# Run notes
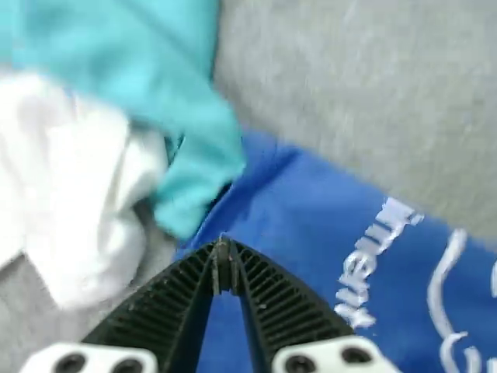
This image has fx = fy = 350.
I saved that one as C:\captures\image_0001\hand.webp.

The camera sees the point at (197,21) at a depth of six inches.
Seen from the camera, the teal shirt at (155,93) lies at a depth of five inches.
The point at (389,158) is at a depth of seven inches.
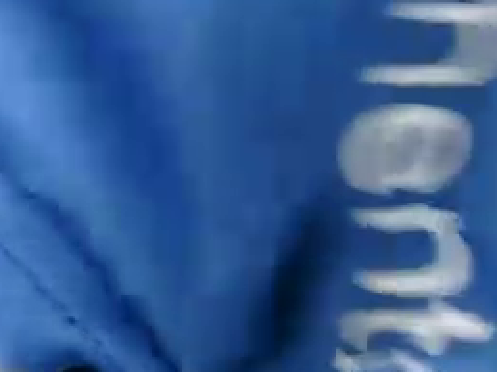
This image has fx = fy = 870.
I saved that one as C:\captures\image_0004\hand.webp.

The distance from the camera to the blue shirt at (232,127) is four inches.
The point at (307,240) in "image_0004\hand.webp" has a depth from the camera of four inches.
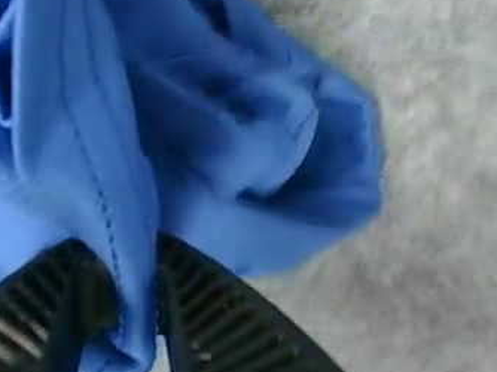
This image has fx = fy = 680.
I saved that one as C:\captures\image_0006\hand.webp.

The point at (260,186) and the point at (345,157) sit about one inch from each other.
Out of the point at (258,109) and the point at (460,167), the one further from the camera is the point at (460,167).
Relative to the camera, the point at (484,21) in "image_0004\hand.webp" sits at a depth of four inches.
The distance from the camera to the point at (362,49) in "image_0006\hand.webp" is eight inches.
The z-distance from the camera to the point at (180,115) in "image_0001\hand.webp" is six inches.
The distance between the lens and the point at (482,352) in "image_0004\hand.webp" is five inches.
